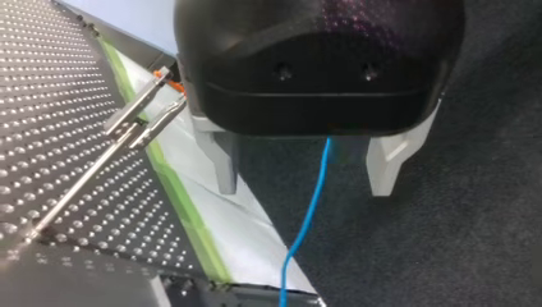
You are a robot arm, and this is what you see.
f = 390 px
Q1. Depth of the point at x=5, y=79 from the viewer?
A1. 16.7 inches

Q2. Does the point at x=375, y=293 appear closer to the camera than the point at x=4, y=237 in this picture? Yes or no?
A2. no

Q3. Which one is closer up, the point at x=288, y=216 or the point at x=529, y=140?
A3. the point at x=529, y=140

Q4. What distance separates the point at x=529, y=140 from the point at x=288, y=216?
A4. 18.2 inches

